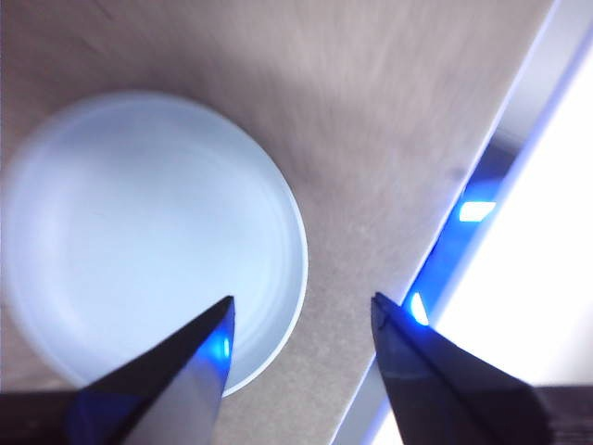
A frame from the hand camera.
viewer distance to the plate at 139,231: 28.9 centimeters
sensor-to-point at 2,370 distance: 31.9 centimeters
Euclidean distance the point at 423,30 to the plate at 139,231: 22.6 centimeters
